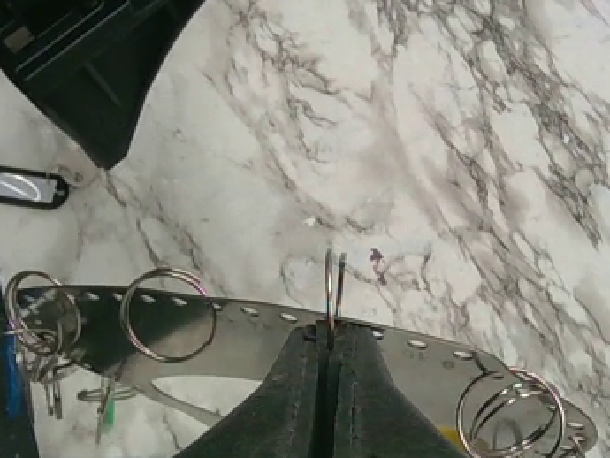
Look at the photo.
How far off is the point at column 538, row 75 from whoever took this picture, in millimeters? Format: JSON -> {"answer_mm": 540}
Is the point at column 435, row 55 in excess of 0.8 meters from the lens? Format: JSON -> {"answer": false}
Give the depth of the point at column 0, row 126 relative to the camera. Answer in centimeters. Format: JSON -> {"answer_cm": 41}
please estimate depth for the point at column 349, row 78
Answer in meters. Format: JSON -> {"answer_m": 0.49}
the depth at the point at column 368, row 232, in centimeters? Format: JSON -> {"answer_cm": 44}
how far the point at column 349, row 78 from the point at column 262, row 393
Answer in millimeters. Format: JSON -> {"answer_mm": 409}
